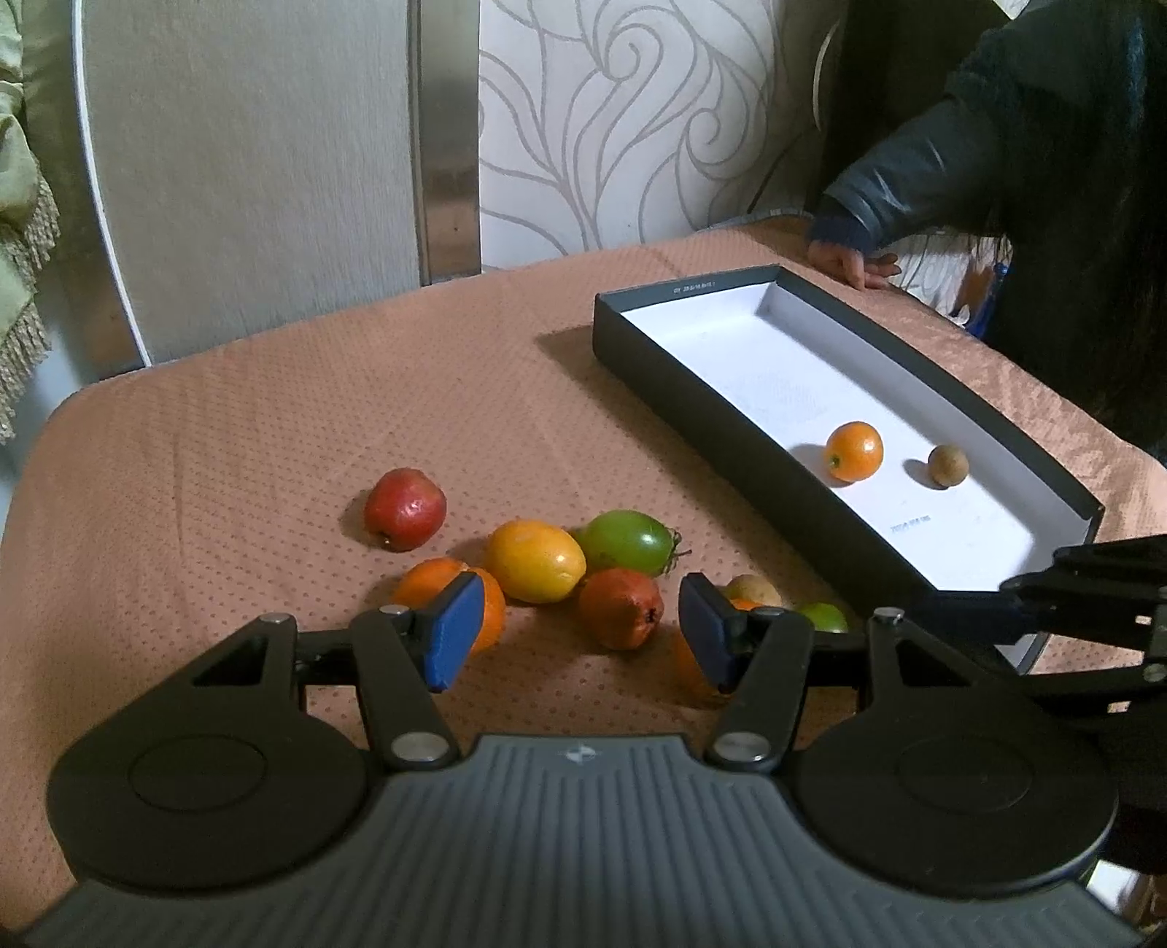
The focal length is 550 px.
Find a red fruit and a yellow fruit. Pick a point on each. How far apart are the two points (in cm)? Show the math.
Red fruit: at (407, 504), depth ≈ 21.3 cm
Yellow fruit: at (537, 561), depth ≈ 19.9 cm
Gap in the image plane ≈ 5.8 cm
Depth gap = 21.3 - 19.9 = 1.4 cm
Total distance = √(gap in the image plane² + depth gap²) = √(5.8² + 1.4²) = 6.0 cm
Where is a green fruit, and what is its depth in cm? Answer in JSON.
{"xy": [621, 538], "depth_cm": 21.0}
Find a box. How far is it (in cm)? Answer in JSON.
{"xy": [755, 363], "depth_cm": 35.6}
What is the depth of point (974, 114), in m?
0.373
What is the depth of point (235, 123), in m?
0.300
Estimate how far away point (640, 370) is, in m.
0.305
